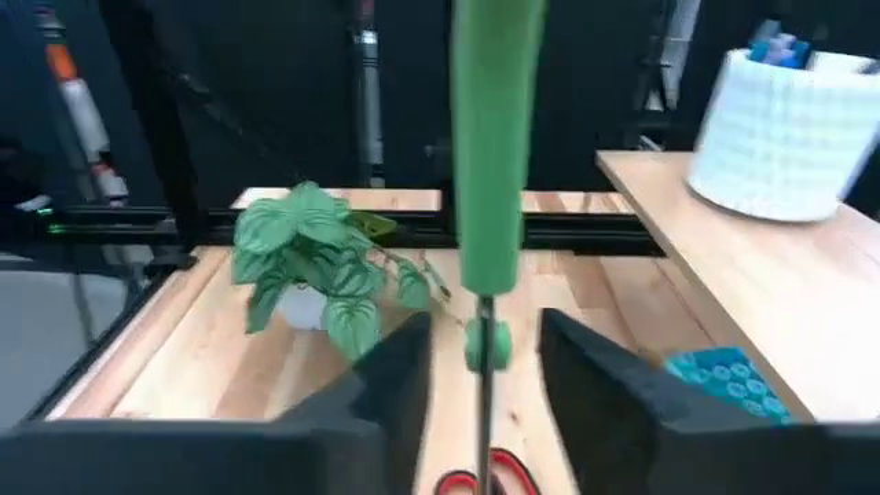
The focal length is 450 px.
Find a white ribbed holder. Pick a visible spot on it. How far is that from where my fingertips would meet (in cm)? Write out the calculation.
Where the fingertips would meet: pixel (485, 327), depth ~ 10.9 cm
White ribbed holder: pixel (792, 118), depth ~ 35.2 cm
Forward = object depth - fingertip depth = 35.2 - 10.9 = 24.3 cm
Right of the fingertips ~ 26.9 cm
Down from the fingertips ~ -12.4 cm
Straight-line distance = sqrt(forward**2 + right**2 + down**2) = sqrt(24.3**2 + 26.9**2 + (-12.4)**2) = 38.3 cm
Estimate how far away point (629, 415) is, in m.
0.065
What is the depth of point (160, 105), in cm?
51.0
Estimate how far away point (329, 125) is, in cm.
139.9
